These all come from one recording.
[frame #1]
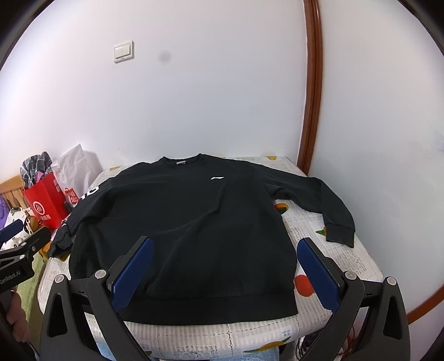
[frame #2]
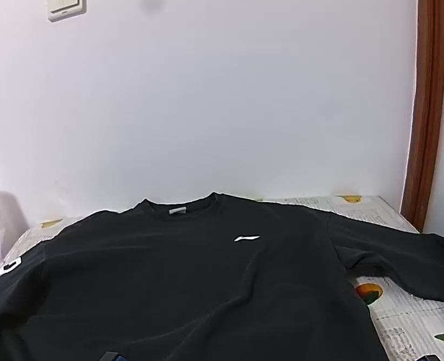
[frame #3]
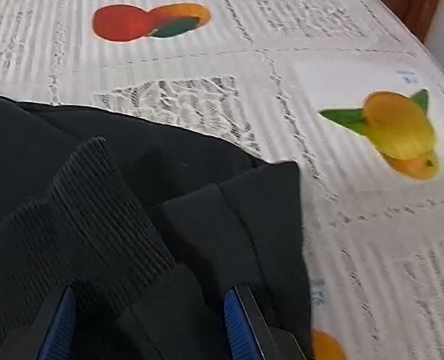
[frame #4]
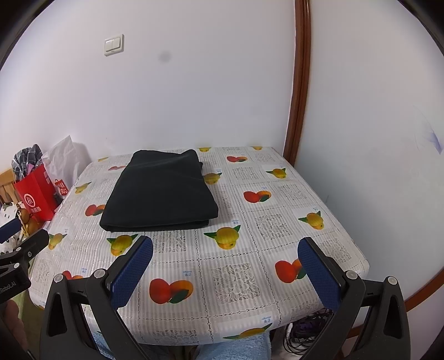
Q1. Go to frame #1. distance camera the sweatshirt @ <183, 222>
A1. 0.423 m

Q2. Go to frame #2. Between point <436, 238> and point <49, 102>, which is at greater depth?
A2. point <49, 102>

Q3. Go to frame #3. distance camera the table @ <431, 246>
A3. 0.171 m

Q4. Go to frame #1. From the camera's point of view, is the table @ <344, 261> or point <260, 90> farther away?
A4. point <260, 90>

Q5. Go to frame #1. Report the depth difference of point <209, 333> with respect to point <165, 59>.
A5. -0.294 m

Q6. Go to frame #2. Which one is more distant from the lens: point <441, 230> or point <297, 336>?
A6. point <441, 230>

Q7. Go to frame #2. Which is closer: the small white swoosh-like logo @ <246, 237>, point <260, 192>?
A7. the small white swoosh-like logo @ <246, 237>

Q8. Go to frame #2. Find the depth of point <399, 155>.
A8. 0.780 m

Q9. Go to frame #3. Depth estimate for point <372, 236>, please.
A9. 0.171 m

